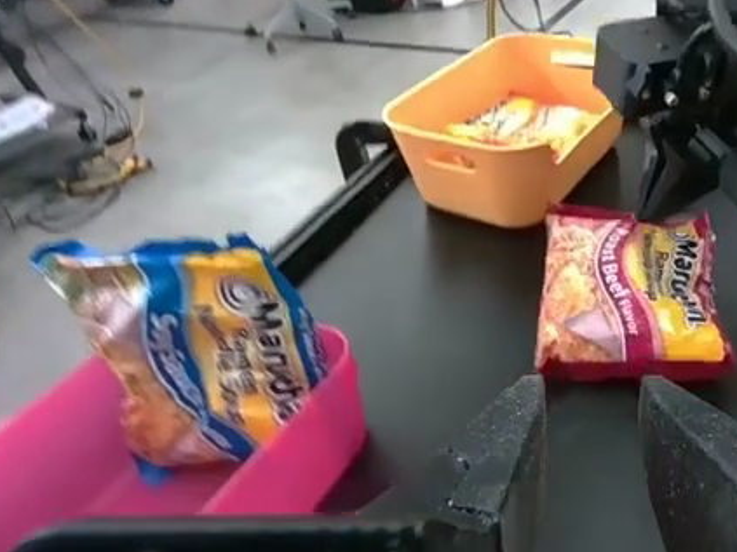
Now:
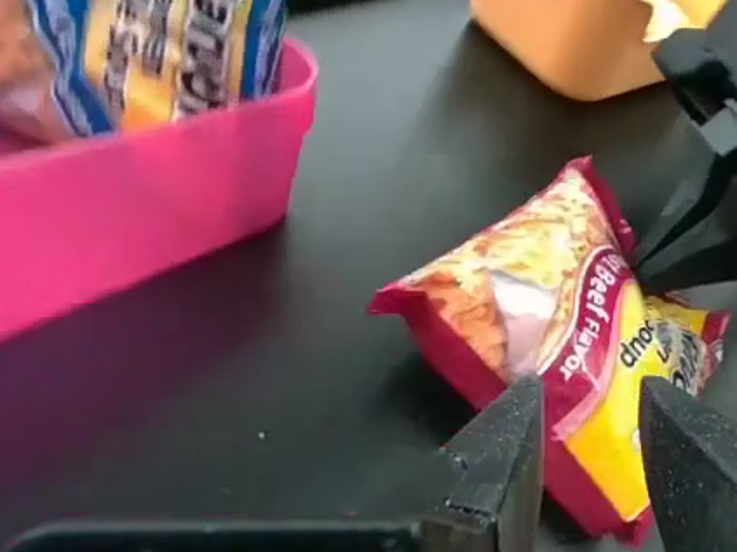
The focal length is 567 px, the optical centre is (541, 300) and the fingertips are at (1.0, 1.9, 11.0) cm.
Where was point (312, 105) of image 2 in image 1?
[354, 360]
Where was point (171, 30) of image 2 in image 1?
[253, 364]
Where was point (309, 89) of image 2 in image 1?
[348, 355]
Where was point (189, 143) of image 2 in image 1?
[297, 430]
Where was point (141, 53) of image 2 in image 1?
[242, 385]
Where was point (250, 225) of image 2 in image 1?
[350, 453]
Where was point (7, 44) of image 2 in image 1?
[166, 419]
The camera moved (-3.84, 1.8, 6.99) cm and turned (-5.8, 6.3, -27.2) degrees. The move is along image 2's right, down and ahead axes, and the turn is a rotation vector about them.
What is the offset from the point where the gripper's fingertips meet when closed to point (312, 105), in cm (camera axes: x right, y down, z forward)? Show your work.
Same point in image 1: (354, 360)
Lens distortion: small
Without the rotation = (354, 360) rotated by (5.8, -6.3, 27.2) degrees = (290, 195)
Parallax in y = 195 - 105 = 90 px
Pixels from centre = 195 - 300 = -105 px
Depth = (focal length × move down - pixels from centre × move ahead) / parallax = (567 × 1.8 - (-105) × 6.99) / 90 = (1020.6 - (-733.95)) / 90 = 1754.55 / 90 = 19.5 cm
Right of the camera = (x - centre x) × depth / focal length = (312 - 541) × 19.5 / 567 = -7.9 cm
Down from the camera = (y - centre y) × depth / focal length = (105 - 300) × 19.5 / 567 = -6.7 cm
From the fingertips = (right, down, depth) - fingertips = (-7.9, -6.7, 19.5) - (1.0, 1.9, 11.0) = (-8.9, -8.6, 8.5) cm
Is that point where the fingertips would close? no
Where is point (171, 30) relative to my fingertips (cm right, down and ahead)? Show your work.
Same point in image 1: (253, 364)
Lens distortion: small
Without the rotation = (253, 364) rotated by (5.8, -6.3, 27.2) degrees = (186, 147)
Parallax in y = 147 - 30 = 117 px
Pixels from centre = 147 - 300 = -153 px
Depth = (focal length × move down - pixels from centre × move ahead) / parallax = (567 × 1.8 - (-153) × 6.99) / 117 = (1020.6 - (-1069.47)) / 117 = 2090.07 / 117 = 17.9 cm
Right of the camera ≈ -11.9 cm
Down from the camera ≈ -8.7 cm
From the fingertips = (right, down, depth) - fingertips = (-11.9, -8.7, 17.9) - (1.0, 1.9, 11.0) = (-12.9, -10.6, 6.9) cm
Is that point where the fingertips would close? no
